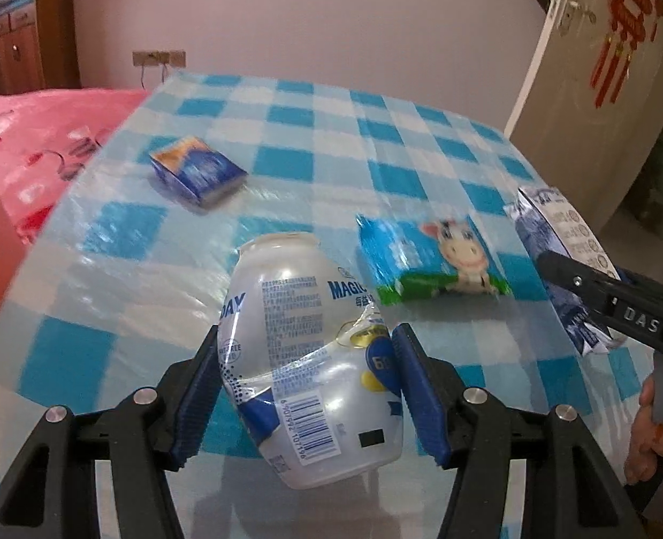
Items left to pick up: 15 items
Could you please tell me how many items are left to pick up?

15 items

Which lies at the greater depth: the spot at column 198, row 168 or the surface at column 494, row 29?

the surface at column 494, row 29

What's the range from the camera to the cow-print packet at column 434, row 262? A rough figure will do. Say it as you would aloud.

twenty-one centimetres

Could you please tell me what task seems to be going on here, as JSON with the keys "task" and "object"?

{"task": "gripping or picking up an item from a table", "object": "white plastic bottle-like container"}

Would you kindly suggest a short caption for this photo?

Gripper jaws around a white container

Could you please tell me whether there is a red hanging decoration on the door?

Yes, there is.

